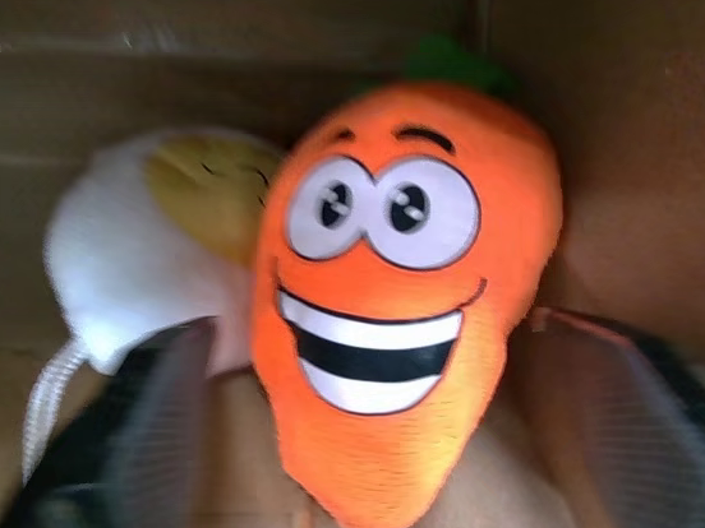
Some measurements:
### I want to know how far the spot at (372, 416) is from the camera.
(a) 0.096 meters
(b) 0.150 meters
a

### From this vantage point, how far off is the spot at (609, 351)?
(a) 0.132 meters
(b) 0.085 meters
b

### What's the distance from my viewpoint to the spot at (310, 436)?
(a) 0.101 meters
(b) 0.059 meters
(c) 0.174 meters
a

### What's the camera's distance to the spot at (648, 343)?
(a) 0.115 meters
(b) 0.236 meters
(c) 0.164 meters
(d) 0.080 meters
d

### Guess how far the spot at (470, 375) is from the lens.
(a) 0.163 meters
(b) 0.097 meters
b

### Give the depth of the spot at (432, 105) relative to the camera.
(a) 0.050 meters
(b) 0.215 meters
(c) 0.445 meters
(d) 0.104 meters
d

